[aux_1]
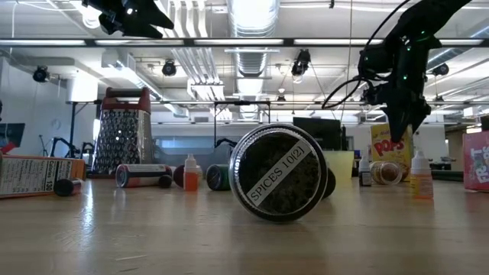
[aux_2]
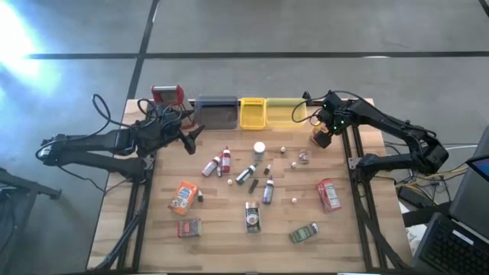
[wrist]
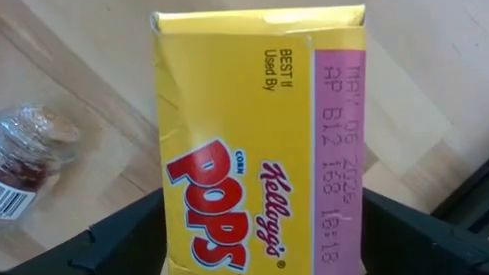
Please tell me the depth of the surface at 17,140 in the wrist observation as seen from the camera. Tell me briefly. The surface at 17,140 in the wrist observation sits about 5.8 inches away.
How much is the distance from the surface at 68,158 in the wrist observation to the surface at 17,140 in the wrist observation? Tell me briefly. Somewhere around 0.9 inches.
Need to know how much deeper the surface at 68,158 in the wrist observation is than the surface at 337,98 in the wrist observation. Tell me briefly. Roughly 4.0 inches.
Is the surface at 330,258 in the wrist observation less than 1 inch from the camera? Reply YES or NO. NO.
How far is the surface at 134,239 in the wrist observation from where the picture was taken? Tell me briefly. 2.8 inches from the camera.
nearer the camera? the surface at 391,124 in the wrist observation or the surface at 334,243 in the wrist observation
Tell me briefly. It looks like the surface at 334,243 in the wrist observation is nearer.
